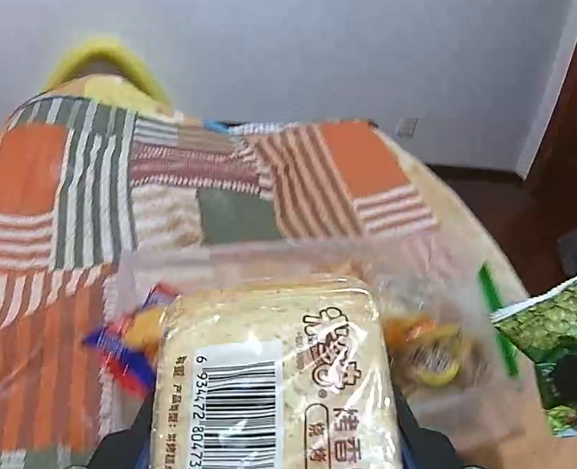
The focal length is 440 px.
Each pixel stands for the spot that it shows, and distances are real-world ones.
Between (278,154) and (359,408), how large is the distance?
2.038 ft

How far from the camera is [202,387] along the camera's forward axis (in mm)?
93

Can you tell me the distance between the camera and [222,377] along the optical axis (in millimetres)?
94

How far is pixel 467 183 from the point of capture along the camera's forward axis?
6.924 feet

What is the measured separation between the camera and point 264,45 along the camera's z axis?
1452 mm

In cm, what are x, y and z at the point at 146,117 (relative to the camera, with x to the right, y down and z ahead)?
(-24.7, -20.9, 72.2)

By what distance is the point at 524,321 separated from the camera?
153 mm

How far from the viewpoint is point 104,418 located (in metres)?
0.243

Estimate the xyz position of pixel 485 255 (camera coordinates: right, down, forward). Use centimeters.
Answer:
(27.3, 2.4, 56.3)

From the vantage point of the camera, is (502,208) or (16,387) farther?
(502,208)

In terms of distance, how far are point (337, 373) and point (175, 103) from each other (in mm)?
1518

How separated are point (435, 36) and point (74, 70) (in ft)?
4.518

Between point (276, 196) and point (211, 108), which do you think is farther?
point (211, 108)

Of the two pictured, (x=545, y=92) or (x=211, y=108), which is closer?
(x=211, y=108)

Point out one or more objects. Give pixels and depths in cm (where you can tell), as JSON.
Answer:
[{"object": "clear zip bag", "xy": [426, 335]}, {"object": "blue-and-orange packet", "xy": [128, 349], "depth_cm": 17.9}, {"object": "patchwork quilt", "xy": [7, 263], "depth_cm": 42.8}]

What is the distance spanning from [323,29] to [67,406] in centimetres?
153.3

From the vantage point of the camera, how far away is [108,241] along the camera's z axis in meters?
0.475

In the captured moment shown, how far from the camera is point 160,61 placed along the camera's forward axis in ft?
4.466
